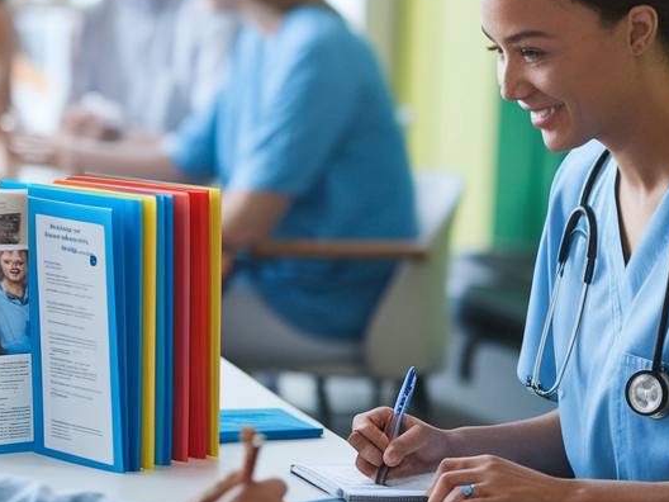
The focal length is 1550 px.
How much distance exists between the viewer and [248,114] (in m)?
4.36

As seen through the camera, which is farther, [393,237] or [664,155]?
[393,237]

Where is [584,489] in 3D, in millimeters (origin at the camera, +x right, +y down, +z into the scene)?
(289, 276, 1784)

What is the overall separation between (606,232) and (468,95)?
418cm

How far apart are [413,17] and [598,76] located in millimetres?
4857

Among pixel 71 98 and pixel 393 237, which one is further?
pixel 71 98

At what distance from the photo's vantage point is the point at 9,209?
1827 millimetres

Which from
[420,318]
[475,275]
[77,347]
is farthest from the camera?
[475,275]

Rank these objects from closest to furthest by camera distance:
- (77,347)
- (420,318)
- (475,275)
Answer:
(77,347) < (420,318) < (475,275)

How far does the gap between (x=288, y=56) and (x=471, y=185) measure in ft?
7.72

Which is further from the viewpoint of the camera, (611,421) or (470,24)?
(470,24)

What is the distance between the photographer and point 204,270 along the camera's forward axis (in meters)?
1.83

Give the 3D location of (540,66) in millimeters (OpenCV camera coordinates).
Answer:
(265, -237, 1984)

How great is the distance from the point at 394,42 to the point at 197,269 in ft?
16.9

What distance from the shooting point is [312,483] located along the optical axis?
1848 millimetres

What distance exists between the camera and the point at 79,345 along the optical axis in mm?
1805

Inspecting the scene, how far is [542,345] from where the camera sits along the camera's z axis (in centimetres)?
219

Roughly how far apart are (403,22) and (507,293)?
201 cm

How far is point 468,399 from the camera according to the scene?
17.1ft

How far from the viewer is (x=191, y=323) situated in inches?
72.4

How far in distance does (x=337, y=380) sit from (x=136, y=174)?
4.06ft

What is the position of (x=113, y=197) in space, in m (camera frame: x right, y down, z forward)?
(-0.25, -0.06, 1.75)

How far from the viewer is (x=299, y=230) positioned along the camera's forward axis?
4142 millimetres
